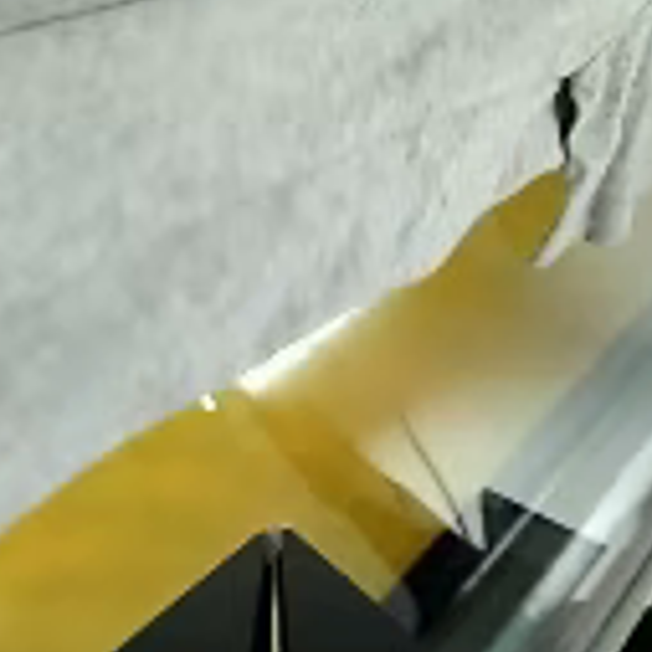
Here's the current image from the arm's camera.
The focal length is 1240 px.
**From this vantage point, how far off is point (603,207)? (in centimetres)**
56.9 cm

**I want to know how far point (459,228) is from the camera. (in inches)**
17.8 in

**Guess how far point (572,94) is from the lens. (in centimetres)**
50.1 cm

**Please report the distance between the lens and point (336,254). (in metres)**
0.384 m

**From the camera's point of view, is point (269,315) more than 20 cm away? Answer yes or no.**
yes

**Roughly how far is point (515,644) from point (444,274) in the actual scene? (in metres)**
0.246 m

